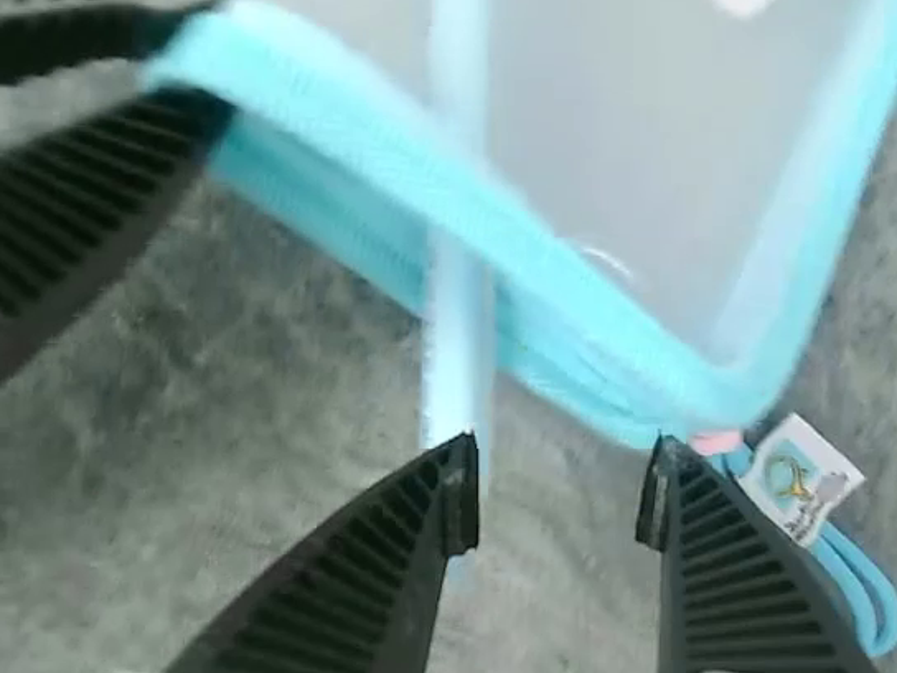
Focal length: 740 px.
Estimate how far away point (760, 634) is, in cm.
8.7
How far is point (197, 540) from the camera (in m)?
0.202
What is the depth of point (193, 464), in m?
0.201
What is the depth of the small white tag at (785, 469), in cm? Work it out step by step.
Real size ≈ 3.0 cm
Edges: (760, 446), (830, 508)
Size in pixels = √((830 - 760)² + (508 - 446)²) = 94 px
Distance from the camera = focal length · real size / size in pixels = 740 · 3.0 / 94 = 23.6 cm
